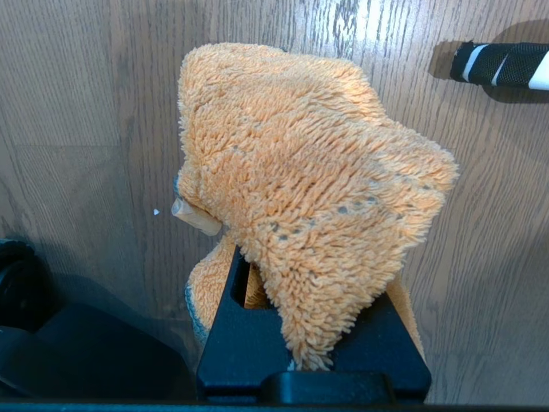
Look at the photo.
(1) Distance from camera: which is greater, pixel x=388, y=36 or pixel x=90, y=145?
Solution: pixel x=90, y=145
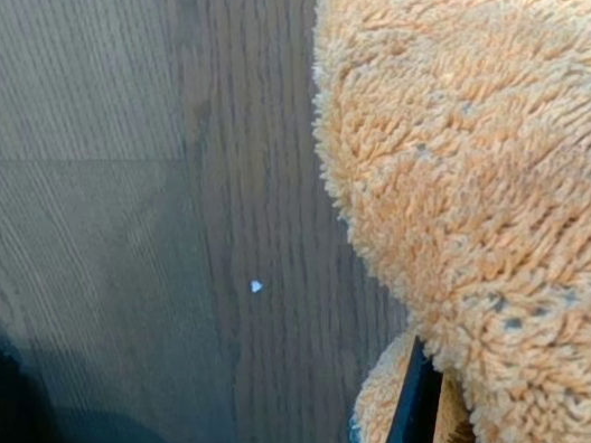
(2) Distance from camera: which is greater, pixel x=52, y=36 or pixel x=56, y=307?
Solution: pixel x=56, y=307
